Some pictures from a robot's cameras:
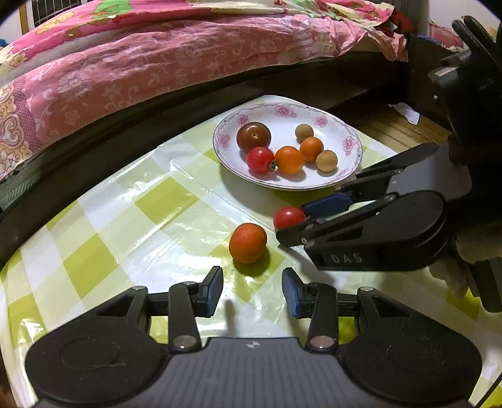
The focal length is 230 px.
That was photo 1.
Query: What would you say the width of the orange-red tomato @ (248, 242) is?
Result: Approx. 29 millimeters.
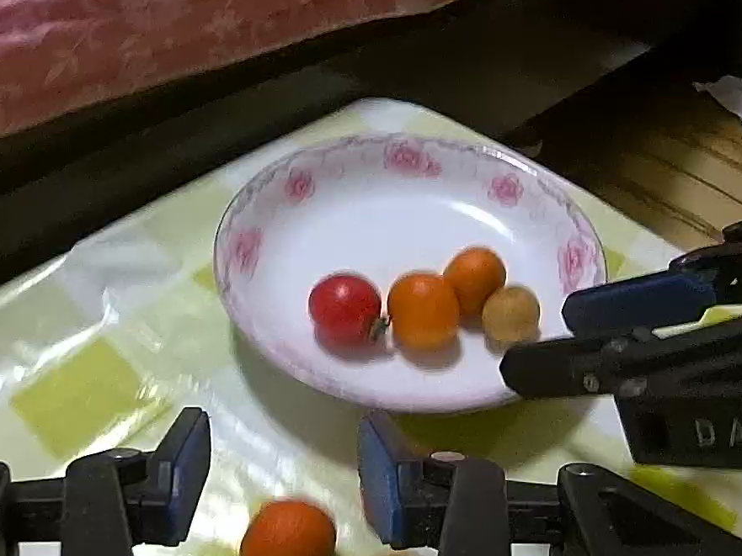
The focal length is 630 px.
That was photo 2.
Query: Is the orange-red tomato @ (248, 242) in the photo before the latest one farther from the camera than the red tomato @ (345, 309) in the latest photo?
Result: No.
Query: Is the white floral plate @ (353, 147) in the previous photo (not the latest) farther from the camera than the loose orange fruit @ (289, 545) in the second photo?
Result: Yes.
